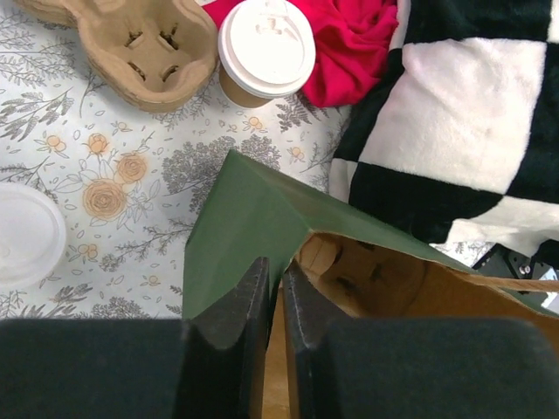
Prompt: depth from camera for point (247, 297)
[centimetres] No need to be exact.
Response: around 10 centimetres

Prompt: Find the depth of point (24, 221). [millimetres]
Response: around 326 millimetres

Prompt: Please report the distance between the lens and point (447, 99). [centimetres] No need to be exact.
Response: around 36 centimetres

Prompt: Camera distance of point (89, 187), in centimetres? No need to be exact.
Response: around 37 centimetres

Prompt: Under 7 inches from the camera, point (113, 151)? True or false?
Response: false

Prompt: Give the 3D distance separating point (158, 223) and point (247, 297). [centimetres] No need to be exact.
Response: around 31 centimetres

